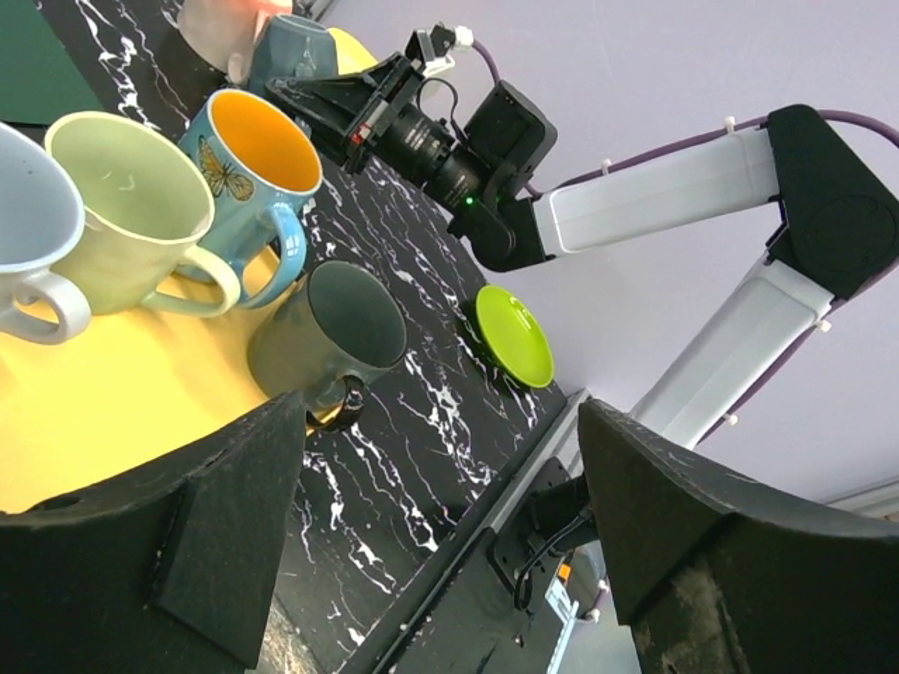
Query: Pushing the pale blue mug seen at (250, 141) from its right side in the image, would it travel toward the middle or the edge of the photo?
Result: the edge
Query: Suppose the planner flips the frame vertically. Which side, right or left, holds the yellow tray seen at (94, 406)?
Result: left
